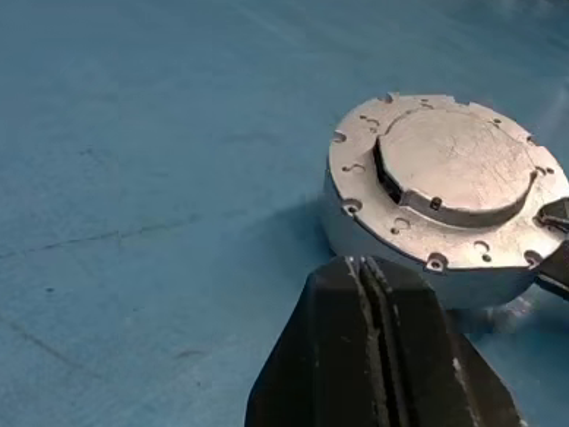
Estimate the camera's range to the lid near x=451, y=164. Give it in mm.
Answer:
About 204 mm from the camera.
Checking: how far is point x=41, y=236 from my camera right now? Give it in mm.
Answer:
Roughly 191 mm.
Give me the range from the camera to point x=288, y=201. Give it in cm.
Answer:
Around 24.4 cm.
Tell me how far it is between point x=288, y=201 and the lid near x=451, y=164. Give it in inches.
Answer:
Around 2.8 in.
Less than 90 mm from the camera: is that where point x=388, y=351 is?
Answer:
yes
